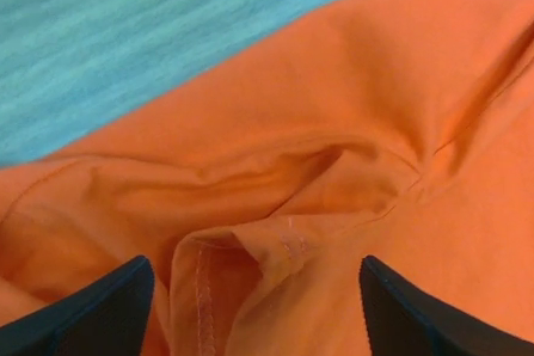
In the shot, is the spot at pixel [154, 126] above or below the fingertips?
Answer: Above.
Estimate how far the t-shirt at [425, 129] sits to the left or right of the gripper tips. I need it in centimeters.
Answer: 6.9 centimeters to the right.
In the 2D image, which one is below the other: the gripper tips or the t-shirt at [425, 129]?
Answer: The gripper tips.
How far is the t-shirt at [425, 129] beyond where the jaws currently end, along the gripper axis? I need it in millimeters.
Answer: 66 millimeters.
